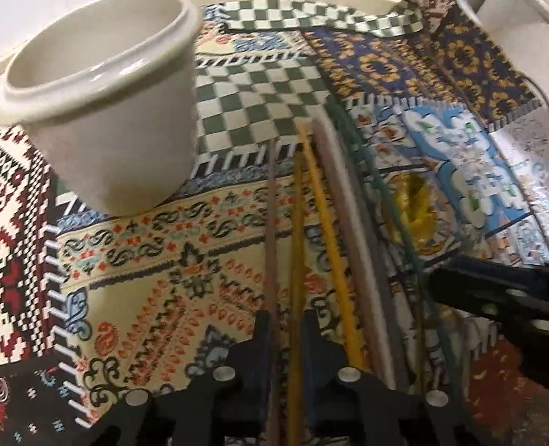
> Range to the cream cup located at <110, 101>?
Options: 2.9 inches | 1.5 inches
2.9 inches
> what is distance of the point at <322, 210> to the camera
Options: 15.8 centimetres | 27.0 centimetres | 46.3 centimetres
15.8 centimetres
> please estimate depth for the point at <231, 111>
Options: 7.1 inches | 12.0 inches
7.1 inches
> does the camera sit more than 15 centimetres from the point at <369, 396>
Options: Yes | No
No
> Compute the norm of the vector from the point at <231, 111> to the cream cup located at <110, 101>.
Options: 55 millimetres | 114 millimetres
114 millimetres
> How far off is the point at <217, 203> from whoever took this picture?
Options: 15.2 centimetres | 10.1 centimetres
15.2 centimetres
